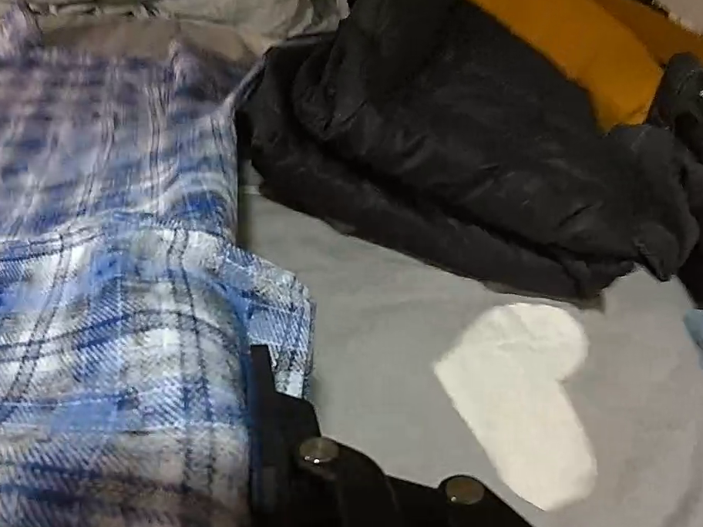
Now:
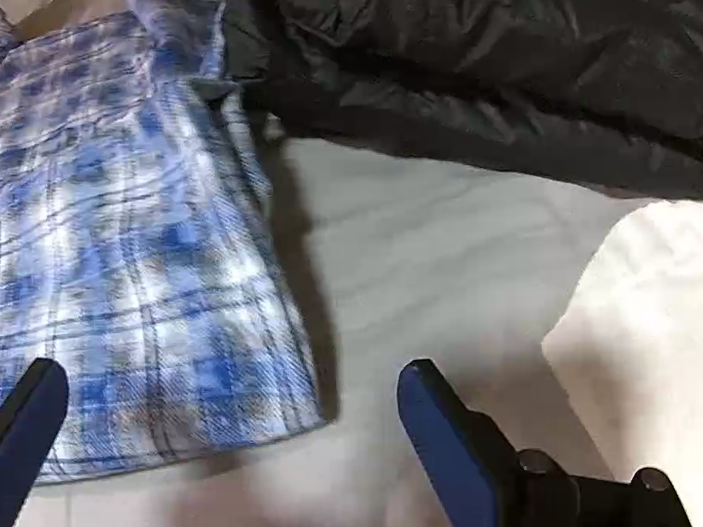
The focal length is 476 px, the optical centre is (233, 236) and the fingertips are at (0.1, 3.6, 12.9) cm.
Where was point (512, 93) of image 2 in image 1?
[426, 198]
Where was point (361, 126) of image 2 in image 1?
[321, 195]
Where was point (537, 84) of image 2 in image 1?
[444, 191]
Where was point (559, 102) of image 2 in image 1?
[457, 208]
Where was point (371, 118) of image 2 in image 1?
[331, 189]
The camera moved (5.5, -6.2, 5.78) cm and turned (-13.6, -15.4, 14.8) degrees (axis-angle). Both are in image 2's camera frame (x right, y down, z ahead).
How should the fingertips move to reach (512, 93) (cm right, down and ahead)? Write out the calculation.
Same point in image 1: (426, 198)
Lens distortion: too large to triangulate
Depth ≈ 15.0 cm
Right of the camera ≈ 10.5 cm
Down from the camera ≈ -5.4 cm
Offset = (right, down, depth) - fingertips = (10.5, -5.4, 15.0) - (0.1, 3.6, 12.9) = (10.4, -9.0, 2.1) cm
Is that point where the fingertips would close? no
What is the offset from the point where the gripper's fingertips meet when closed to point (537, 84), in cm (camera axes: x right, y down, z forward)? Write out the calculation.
Same point in image 1: (444, 191)
Lens distortion: too large to triangulate
Depth ≈ 13.9 cm
Right of the camera ≈ 11.0 cm
Down from the camera ≈ -5.5 cm
Offset = (right, down, depth) - fingertips = (11.0, -5.5, 13.9) - (0.1, 3.6, 12.9) = (10.9, -9.1, 1.0) cm
Is that point where the fingertips would close? no
